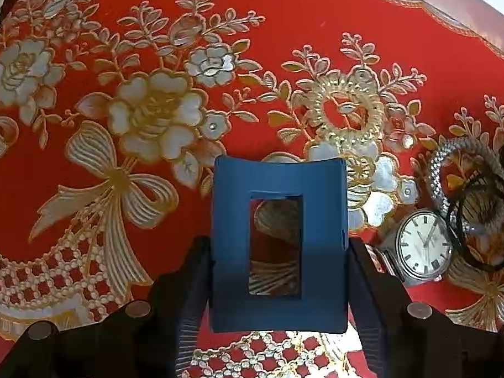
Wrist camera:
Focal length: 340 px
Turn the picture upside down. Is the watch now to the left or right of the blue clip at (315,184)?
Left.
If paper is unrolled rightward across the image from beyond both, which of the blue clip or the watch vanishes under it second?
The watch.
If the photo were read like a map with north at the top, which of the blue clip or the watch would be further south?
The watch.
